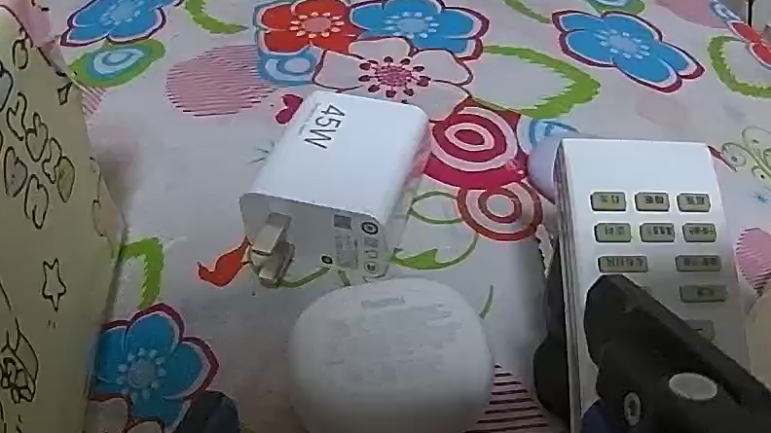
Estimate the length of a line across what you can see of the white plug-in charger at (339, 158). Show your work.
Real span ≈ 6.2 cm
Opposite edges: (303, 268), (361, 96)
Span in pixels = sqrt((361 - 303)^2 + (268 - 96)^2) = 182 px
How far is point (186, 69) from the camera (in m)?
0.262
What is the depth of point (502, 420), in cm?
15.4
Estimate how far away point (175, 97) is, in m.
0.247
